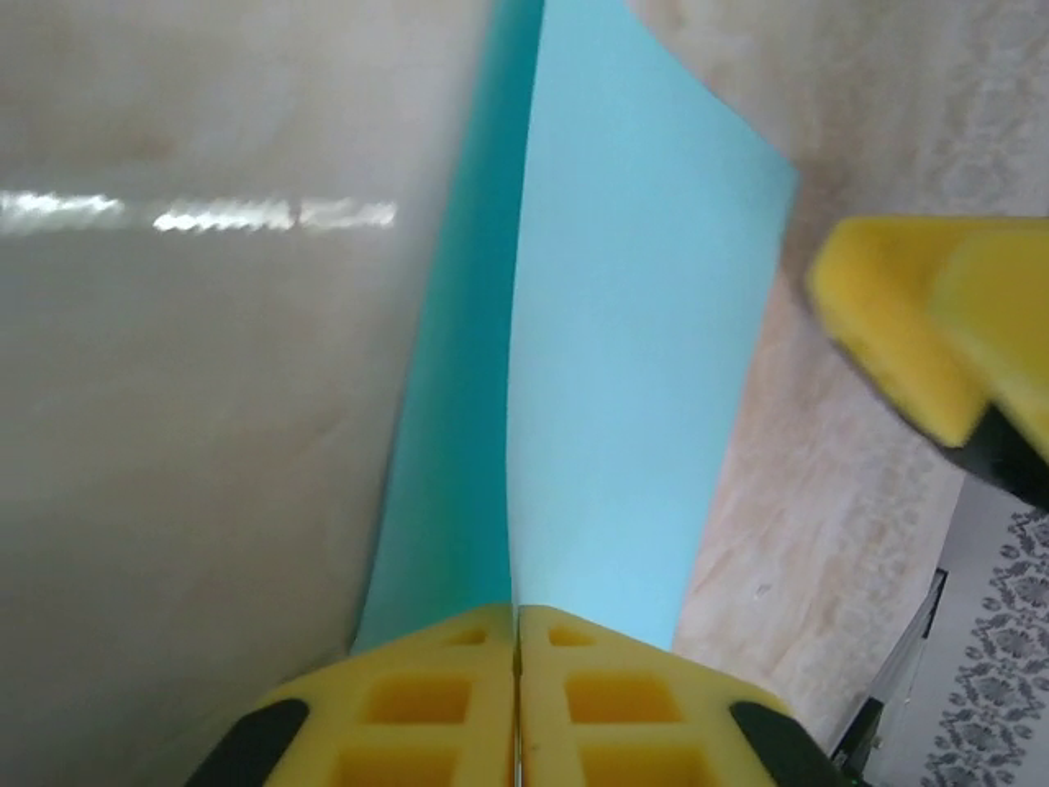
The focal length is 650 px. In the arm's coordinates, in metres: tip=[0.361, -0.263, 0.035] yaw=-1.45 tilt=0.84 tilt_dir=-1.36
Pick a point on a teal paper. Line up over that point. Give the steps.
Teal paper: pixel (653, 212)
Going straight down, the gripper lands at: (448, 589)
Gap right in the image ≈ 0.050 m
Gap up in the image ≈ 0.054 m
Image right, in the arm's axes = (cos(yaw), sin(yaw)) = (cos(-1.45), sin(-1.45)) = (0.121, -0.993)
Image up, in the arm's axes = (-sin(yaw), cos(yaw)) = (0.993, 0.121)
Move = gap right × image right + gap up × image up = 0.050 × (0.121, -0.993) + 0.054 × (0.993, 0.121) = (0.060, -0.043) m
Goal = tip + move = (0.361, -0.263) + (0.060, -0.043) = (0.421, -0.306) m
Length of the move = √(0.060² + (-0.043)²) = 0.074 m
Lined up before moving (within 0.02 m)? 0.074 ≥ 0.02, so no
